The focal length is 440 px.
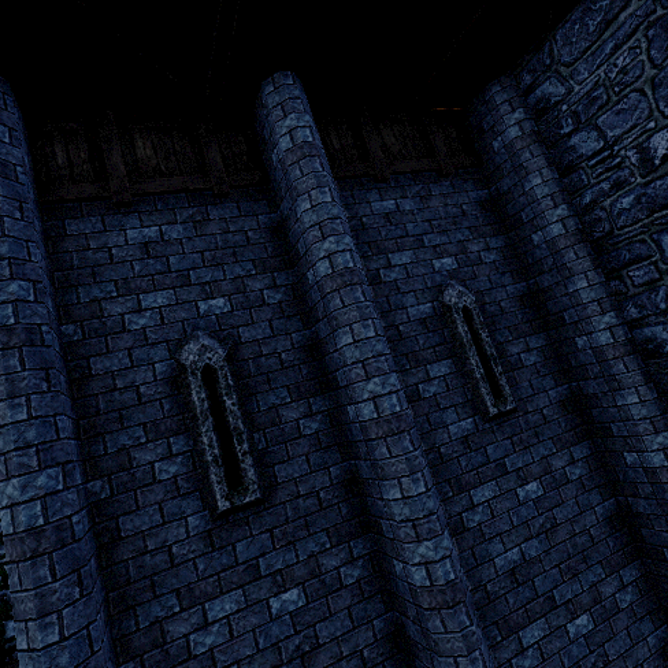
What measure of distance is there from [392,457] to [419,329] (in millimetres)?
1932

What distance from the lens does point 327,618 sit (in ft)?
14.3

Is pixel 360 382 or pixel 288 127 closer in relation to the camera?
pixel 360 382

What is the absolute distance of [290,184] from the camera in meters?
4.76

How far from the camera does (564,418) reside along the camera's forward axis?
20.0 feet

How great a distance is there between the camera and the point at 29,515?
2.98 m

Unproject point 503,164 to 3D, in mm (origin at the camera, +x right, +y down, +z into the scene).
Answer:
(2410, -2445, 6412)

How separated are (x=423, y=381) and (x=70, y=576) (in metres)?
3.96

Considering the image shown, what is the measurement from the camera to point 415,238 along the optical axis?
19.5 feet

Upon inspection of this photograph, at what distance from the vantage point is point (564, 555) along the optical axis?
18.2ft

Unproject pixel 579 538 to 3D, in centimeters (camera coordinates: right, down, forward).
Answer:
(295, 247, 570)

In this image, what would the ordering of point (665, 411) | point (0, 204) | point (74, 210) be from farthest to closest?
point (665, 411) → point (74, 210) → point (0, 204)

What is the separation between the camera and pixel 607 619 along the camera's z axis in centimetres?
555

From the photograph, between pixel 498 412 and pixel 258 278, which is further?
pixel 498 412

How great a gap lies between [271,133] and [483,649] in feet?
18.1

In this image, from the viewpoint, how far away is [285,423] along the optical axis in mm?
4672

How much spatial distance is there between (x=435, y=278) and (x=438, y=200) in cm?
123

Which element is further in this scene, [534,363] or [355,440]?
[534,363]

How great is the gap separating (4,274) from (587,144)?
6550mm

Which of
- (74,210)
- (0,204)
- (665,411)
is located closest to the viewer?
(0,204)

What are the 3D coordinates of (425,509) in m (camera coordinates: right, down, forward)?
(0.81, 1.58, 4.13)

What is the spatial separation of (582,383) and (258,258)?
4.57 meters

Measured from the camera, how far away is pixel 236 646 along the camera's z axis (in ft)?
13.2
